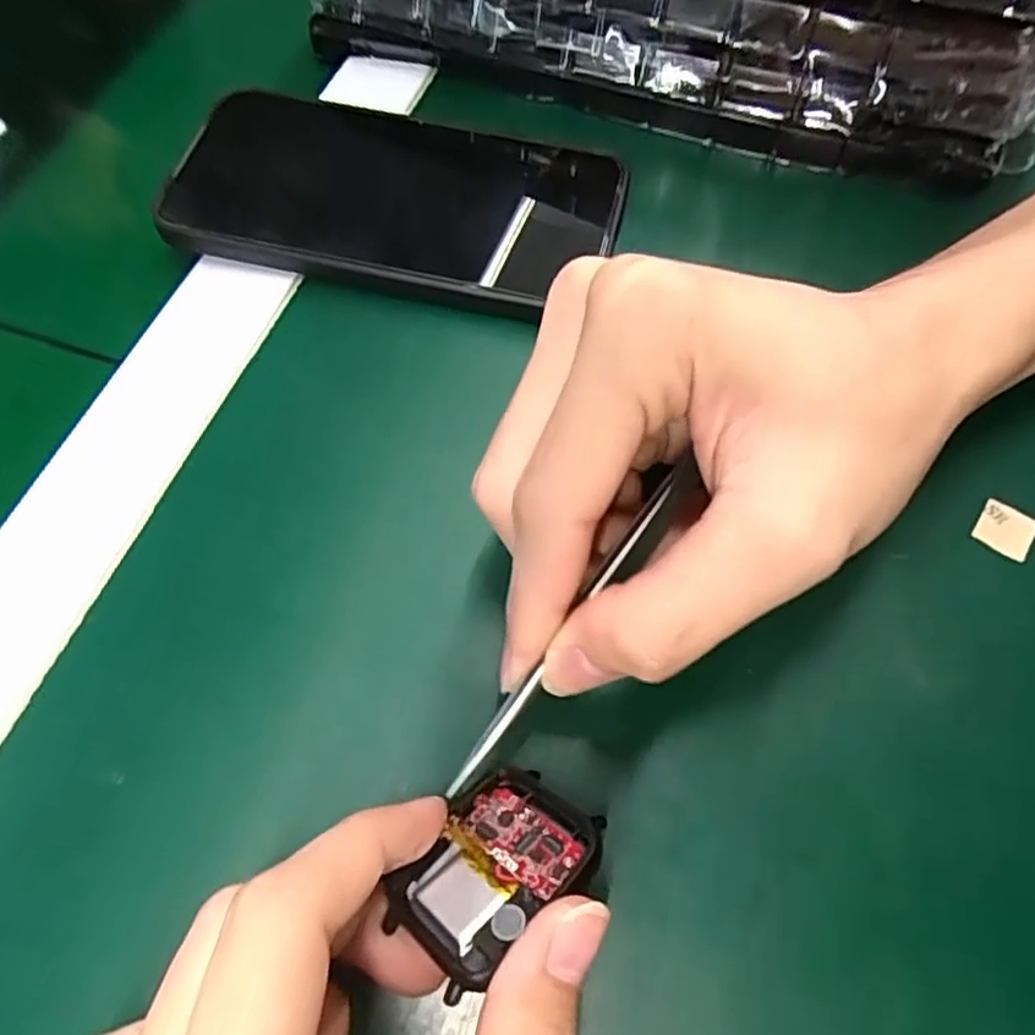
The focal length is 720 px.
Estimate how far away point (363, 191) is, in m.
0.258
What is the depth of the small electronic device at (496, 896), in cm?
16.6
